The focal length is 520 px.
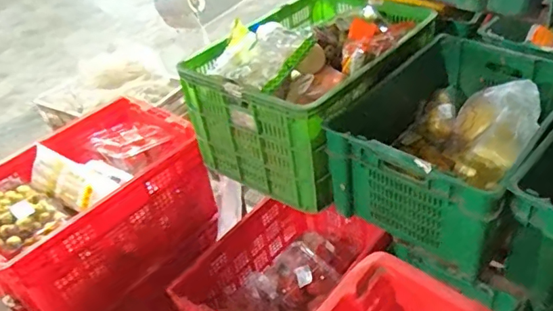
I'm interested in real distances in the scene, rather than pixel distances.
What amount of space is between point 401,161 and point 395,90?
32.9cm

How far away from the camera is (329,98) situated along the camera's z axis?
1.12 meters

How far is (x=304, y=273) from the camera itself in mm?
1517

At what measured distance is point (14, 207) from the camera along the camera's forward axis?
1.36 m

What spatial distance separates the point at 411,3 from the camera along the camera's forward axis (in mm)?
1465

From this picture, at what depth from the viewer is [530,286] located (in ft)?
3.26

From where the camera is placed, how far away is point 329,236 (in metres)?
1.88

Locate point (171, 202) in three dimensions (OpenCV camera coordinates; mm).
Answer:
(-294, 134, 1537)

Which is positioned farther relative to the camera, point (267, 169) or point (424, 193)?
point (267, 169)

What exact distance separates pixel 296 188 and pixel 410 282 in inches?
24.73

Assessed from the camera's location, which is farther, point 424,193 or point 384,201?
point 384,201

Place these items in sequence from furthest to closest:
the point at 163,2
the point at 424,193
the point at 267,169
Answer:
the point at 163,2 > the point at 267,169 > the point at 424,193

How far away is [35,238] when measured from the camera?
1.34 m

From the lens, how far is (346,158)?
112.1 centimetres

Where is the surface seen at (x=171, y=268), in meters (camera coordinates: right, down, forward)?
(-0.300, 0.328, 1.574)

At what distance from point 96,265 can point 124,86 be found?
1.08 metres

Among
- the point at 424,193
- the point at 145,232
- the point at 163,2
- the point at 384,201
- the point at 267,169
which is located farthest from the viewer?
the point at 145,232

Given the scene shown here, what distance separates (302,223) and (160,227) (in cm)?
48.4

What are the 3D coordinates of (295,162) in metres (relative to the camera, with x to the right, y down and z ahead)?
(0.045, 0.015, 1.192)

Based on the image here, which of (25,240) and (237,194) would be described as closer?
(25,240)

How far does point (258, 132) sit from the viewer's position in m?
1.24

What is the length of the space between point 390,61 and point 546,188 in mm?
525

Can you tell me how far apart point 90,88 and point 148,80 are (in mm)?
241
